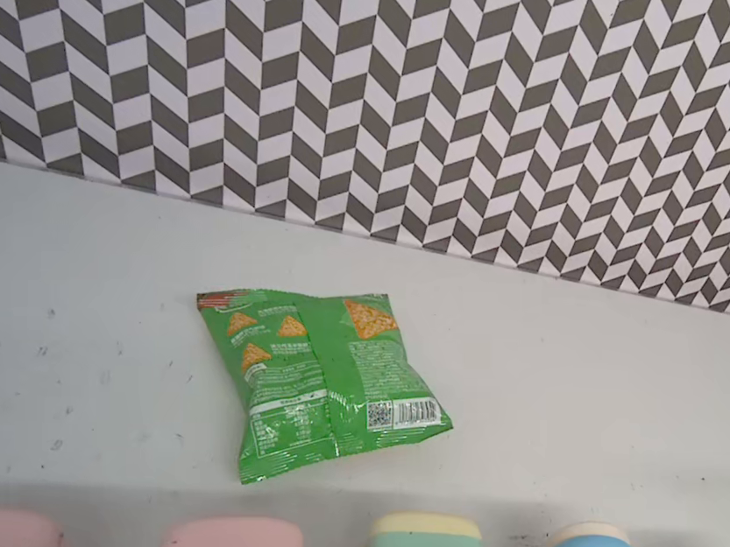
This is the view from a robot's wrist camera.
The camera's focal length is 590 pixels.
I want to know how far the green snack bag at x=312, y=377 is from the camera. Reply in plain English.
Its depth is about 14.8 inches.
Report the depth value at point x=435, y=260. Reply in plain English.
Its depth is about 23.0 inches.
Is point x=82, y=84 more in the foreground than point x=538, y=459?
no
Camera distance of point x=563, y=347? Reply in plain English.
Close to 20.5 inches.
